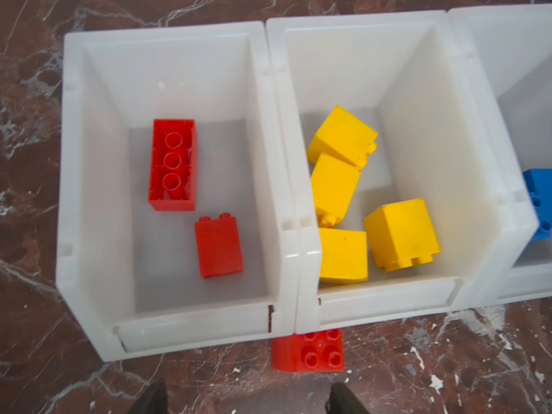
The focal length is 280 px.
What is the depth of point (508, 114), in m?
0.255
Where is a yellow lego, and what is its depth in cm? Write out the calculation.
Location: (400, 231)
Endpoints: (393, 203), (409, 266)
Apparent size = √((409 - 393)² + (266 - 203)²) = 65 px
Real size ≈ 4.3 cm
Distance = focal length × real size / apparent size = 280 × 4.3 / 65 = 18.5 cm
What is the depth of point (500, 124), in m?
0.164
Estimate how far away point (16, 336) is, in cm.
20.0
